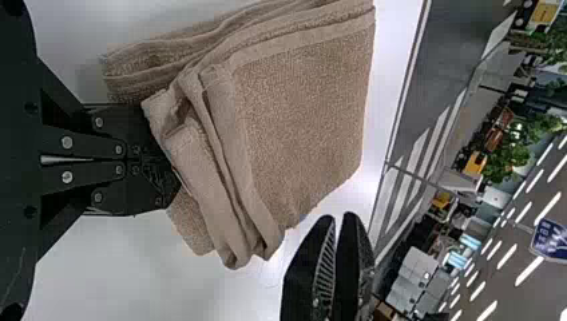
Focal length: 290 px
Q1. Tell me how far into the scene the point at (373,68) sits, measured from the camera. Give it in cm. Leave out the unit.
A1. 38.2

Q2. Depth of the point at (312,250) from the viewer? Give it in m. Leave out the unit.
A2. 0.213

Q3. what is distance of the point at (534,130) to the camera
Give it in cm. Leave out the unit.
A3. 966.0

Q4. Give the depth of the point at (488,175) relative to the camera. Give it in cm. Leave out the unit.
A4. 904.0

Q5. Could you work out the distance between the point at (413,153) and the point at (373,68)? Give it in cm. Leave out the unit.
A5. 465.3

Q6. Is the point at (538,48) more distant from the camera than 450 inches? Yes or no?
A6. No.

